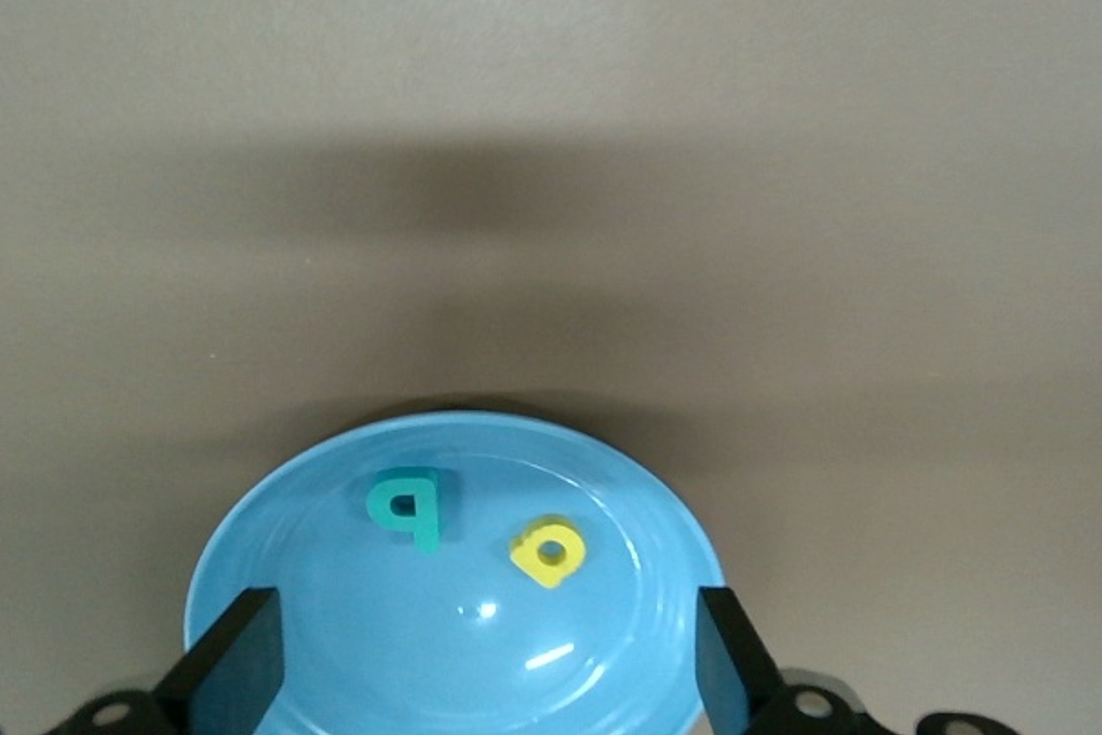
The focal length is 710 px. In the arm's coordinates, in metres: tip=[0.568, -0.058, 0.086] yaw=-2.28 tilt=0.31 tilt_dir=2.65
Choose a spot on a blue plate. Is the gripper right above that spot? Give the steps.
Blue plate: pixel (440, 656)
Where the gripper would land: (488, 426)
Offset right in the picture ≈ -0.025 m
Offset up in the picture ≈ -0.108 m
Picture right, in the arm's axes = (cos(yaw), sin(yaw)) = (cos(-2.28), sin(-2.28)) = (-0.651, -0.759)
Picture up, in the arm's axes = (-sin(yaw), cos(yaw)) = (0.759, -0.651)
Move = offset right × picture right + offset up × picture up = -0.025 × (-0.651, -0.759) + (-0.108) × (0.759, -0.651) = (-0.066, 0.089) m
Target = tip + move = (0.568, -0.058) + (-0.066, 0.089) = (0.502, 0.031) m
Length of the move = √((-0.066)² + 0.089²) = 0.111 m
Lined up (within 0.02 m)? 0.111 ≥ 0.02, so no
